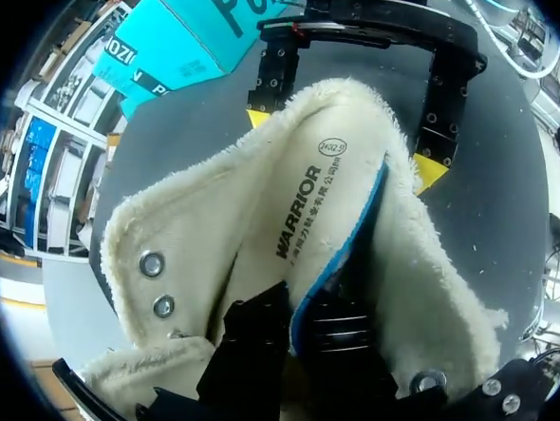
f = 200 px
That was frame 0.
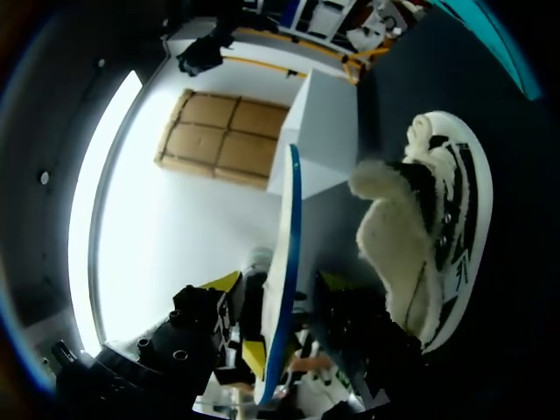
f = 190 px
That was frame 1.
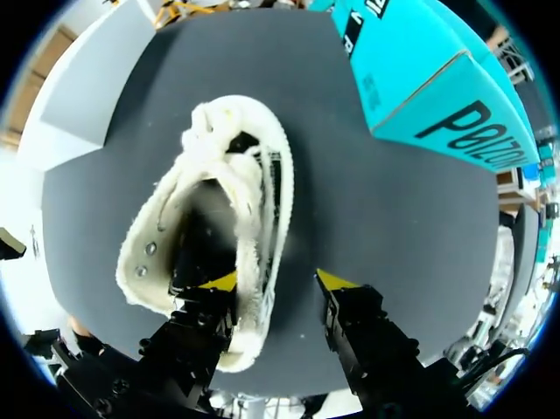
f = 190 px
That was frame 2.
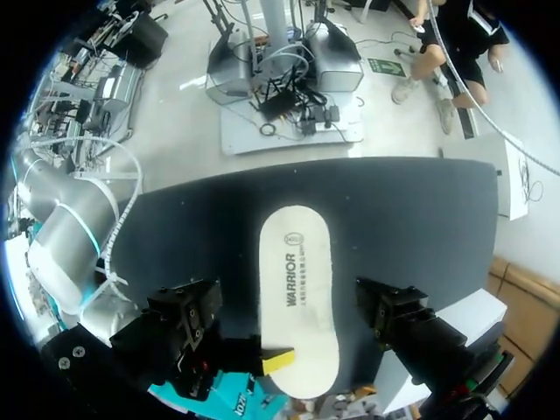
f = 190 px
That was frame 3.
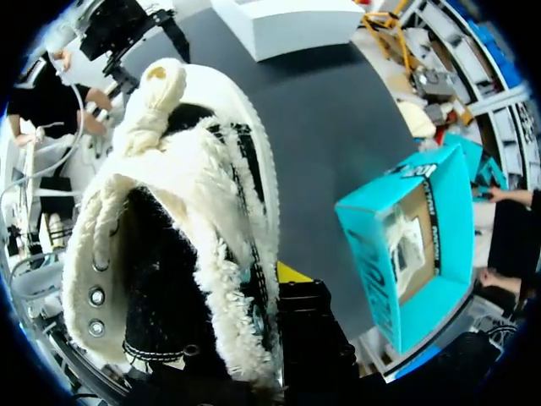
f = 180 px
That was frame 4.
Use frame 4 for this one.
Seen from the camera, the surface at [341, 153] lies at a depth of 13.5 inches.
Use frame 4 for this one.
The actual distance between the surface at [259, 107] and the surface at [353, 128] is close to 8.2 inches.
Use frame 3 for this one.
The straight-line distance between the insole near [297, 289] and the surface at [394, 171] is 10.6 inches.
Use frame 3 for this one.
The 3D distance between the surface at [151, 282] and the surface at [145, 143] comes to 48.5 inches.
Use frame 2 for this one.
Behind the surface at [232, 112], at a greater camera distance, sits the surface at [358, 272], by 2.7 inches.
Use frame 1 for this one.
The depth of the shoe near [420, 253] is 5.9 inches.
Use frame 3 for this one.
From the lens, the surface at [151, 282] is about 14.4 inches away.
